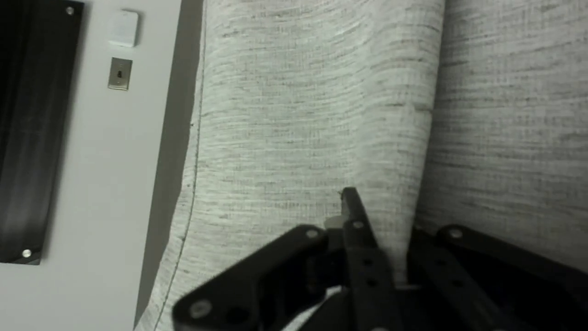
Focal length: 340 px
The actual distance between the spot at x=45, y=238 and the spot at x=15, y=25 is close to 0.84 m.
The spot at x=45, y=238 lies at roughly 1.29 m from the camera.
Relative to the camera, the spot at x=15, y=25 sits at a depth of 1.31 m.
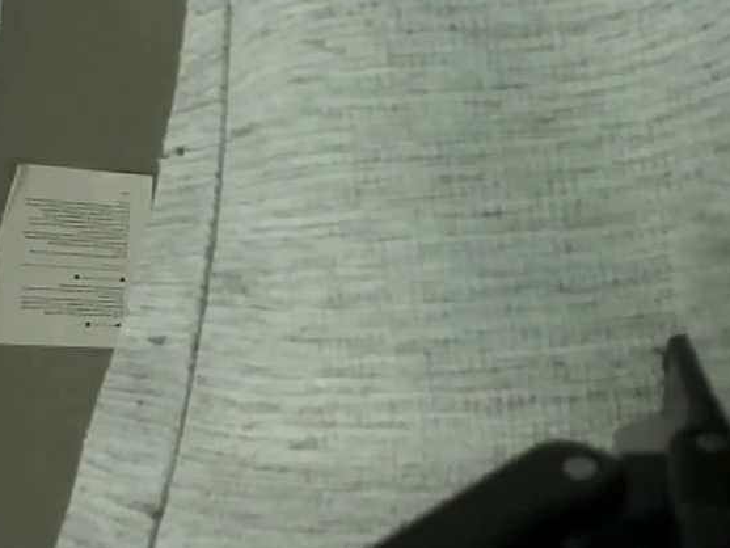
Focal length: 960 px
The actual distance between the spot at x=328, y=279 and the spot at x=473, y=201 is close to 0.03 m.
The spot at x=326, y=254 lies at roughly 0.19 m from the camera.
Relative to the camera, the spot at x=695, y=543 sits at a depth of 0.09 m.
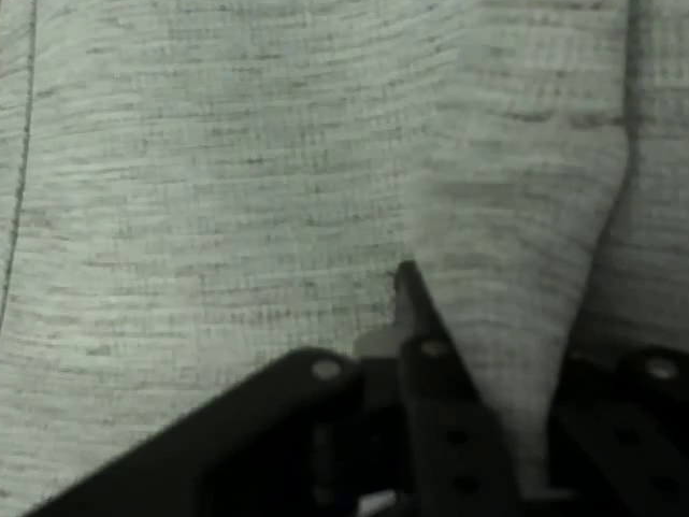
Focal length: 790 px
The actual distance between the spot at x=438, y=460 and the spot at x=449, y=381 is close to 0.03 m.
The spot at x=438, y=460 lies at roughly 0.10 m from the camera.
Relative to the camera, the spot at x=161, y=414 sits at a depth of 0.17 m.
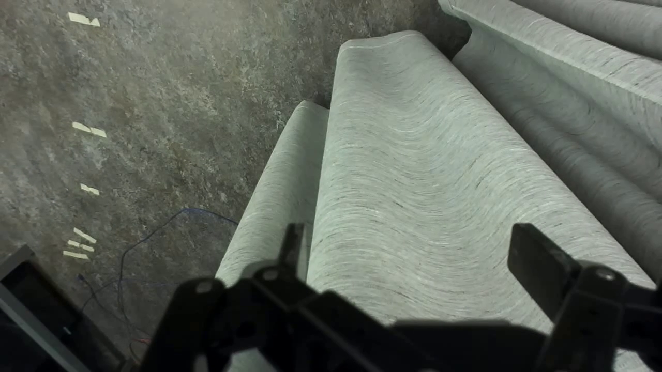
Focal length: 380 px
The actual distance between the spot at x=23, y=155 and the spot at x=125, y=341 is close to 1.13 m.
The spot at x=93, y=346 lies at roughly 2.08 m from the camera.
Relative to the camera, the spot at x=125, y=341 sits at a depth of 2.10 m.
